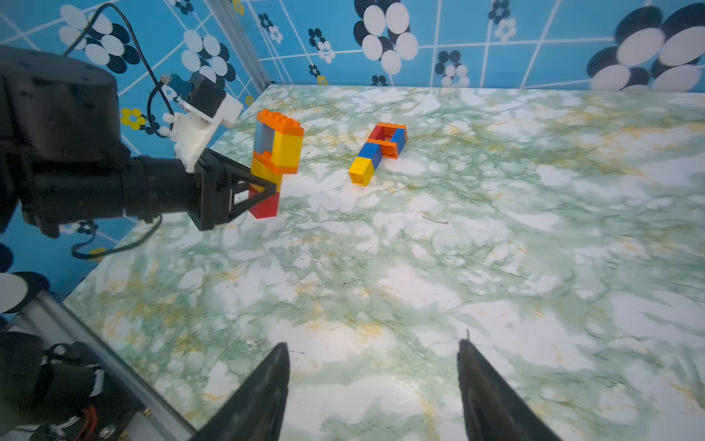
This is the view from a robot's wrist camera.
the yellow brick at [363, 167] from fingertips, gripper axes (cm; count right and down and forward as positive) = (-1.2, 4.0, 38.0)
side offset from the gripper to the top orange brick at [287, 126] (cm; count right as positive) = -10.3
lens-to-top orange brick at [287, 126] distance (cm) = 29.9
